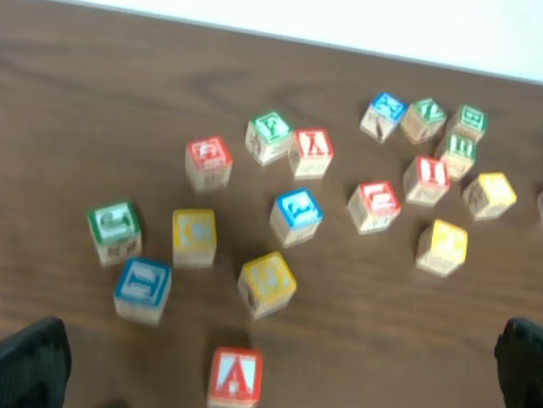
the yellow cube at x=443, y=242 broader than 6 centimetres No.
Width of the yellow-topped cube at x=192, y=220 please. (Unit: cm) My estimate is 3.0 centimetres.
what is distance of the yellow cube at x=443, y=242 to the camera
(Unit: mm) I'd estimate 362 millimetres.
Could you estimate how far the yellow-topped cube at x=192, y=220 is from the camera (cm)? Maybe 32.4 centimetres.
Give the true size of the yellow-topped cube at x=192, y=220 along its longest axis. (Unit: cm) I'd guess 4.4 centimetres.
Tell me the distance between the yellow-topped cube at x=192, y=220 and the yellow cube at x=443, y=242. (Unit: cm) Best guess: 20.1 centimetres.
